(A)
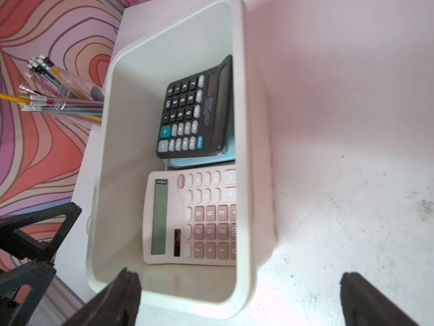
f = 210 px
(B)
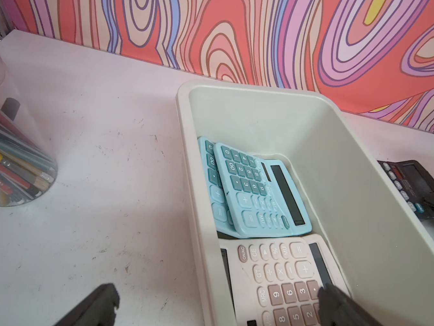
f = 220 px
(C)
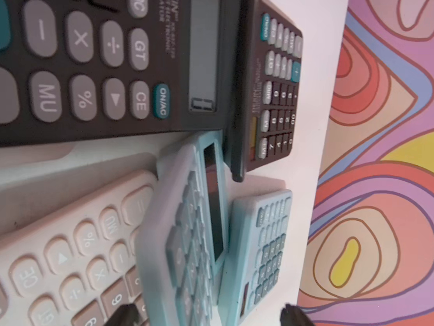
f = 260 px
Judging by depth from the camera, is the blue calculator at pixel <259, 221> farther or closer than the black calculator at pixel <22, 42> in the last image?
Farther.
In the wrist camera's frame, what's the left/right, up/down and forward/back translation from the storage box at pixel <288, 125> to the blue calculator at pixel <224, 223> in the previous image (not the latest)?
9.7 cm left / 11.8 cm down / 7.9 cm back.
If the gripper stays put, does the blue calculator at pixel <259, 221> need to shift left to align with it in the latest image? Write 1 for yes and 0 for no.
1
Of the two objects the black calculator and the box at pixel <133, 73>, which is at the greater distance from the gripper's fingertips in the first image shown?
The box.
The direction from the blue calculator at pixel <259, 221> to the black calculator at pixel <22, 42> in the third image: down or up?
Up.
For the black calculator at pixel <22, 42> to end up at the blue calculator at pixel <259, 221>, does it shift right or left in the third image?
Right.
